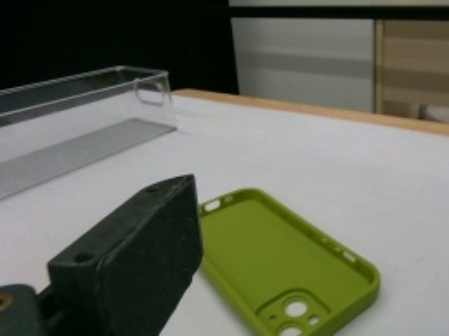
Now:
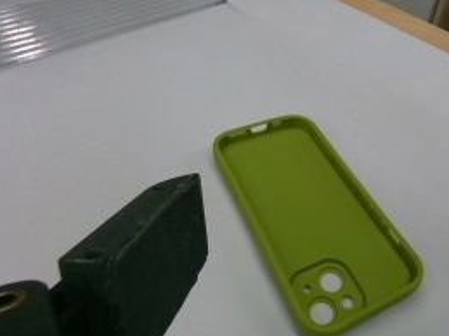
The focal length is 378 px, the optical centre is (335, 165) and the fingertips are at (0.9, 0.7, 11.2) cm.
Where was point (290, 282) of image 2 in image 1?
[256, 314]
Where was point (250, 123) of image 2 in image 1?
[204, 202]
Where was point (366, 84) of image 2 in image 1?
[308, 157]
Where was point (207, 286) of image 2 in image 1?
out of view
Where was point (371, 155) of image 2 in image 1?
[320, 205]
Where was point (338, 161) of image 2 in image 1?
[290, 214]
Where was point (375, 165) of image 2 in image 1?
[324, 211]
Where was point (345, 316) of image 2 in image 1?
[312, 327]
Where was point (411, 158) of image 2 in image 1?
[357, 200]
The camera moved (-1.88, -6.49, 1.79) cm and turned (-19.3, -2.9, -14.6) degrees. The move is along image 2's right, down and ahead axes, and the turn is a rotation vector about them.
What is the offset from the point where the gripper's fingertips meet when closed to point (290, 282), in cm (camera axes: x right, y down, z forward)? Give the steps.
Same point in image 1: (256, 314)
Lens distortion: small
With the camera's turn undone = (256, 314) rotated by (19.3, 2.9, 14.6) degrees = (263, 160)
Parallax in y = 160 - 282 = -122 px
Pixels from centre = 160 - 165 = -5 px
Depth = (focal length · move down - pixels from centre · move ahead) / parallax = (378 · (-6.49) - (-5) · 1.79) / (-122) = (-2453.22 - (-8.95)) / (-122) = -2444.27 / (-122) = 20.0 cm
Right of the camera = (x - centre x) · depth / focal length = (290 - 335) · 20.0 / 378 = -2.4 cm
Down from the camera = (y - centre y) · depth / focal length = (282 - 165) · 20.0 / 378 = 6.2 cm
From the fingertips = (right, down, depth) - fingertips = (-2.4, 6.2, 20.0) - (0.9, 0.7, 11.2) = (-3.3, 5.5, 8.8) cm
Between the fingers? no
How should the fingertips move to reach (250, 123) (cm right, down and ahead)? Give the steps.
Same point in image 1: (204, 202)
Lens distortion: small
With the camera's turn undone = (204, 202) rotated by (19.3, 2.9, 14.6) degrees = (232, 41)
Parallax in y = 41 - 123 = -82 px
Pixels from centre = 41 - 165 = -124 px
Depth = (focal length · move down - pixels from centre · move ahead) / parallax = (378 · (-6.49) - (-124) · 1.79) / (-82) = (-2453.22 - (-221.96)) / (-82) = -2231.26 / (-82) = 27.2 cm
Right of the camera = (x - centre x) · depth / focal length = (250 - 335) · 27.2 / 378 = -6.1 cm
Down from the camera = (y - centre y) · depth / focal length = (123 - 165) · 27.2 / 378 = -3.0 cm
From the fingertips = (right, down, depth) - fingertips = (-6.1, -3.0, 27.2) - (0.9, 0.7, 11.2) = (-7.0, -3.7, 16.0) cm
Between the fingers? no
